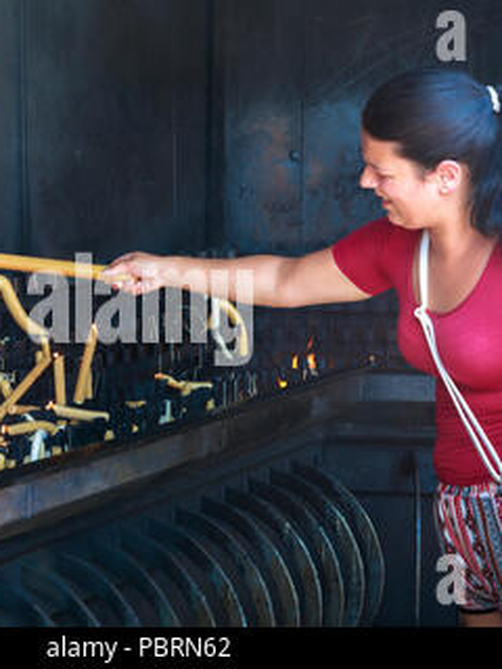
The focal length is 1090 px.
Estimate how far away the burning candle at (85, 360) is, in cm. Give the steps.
Endpoints: (93, 324), (81, 403)
Physical span ≈ 23.1 cm
Apparent span = √((93 − 81)² + (403 − 324)²) = 80 px
Distance = focal length × physical span / apparent span = 1090 × 23.1 / 80 = 314.7 cm
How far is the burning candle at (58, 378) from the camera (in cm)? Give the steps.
Endpoints: (58, 353), (60, 405)
Physical span ≈ 14.6 cm
Apparent span = √((60 − 58)² + (405 − 353)²) = 52 px
Distance = focal length × physical span / apparent span = 1090 × 14.6 / 52 = 306.0 cm
